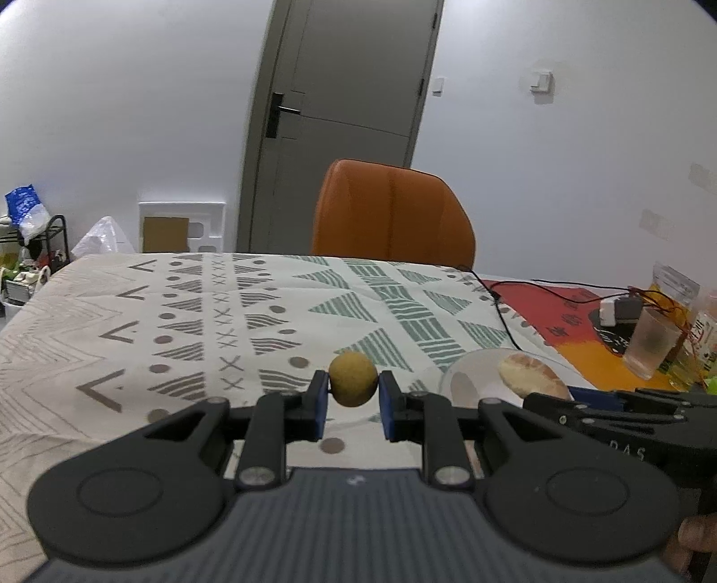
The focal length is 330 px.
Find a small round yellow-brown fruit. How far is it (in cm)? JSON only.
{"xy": [353, 379], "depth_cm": 14.5}
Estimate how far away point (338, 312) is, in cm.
38.3
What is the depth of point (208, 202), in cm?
145.3
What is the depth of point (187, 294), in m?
0.35
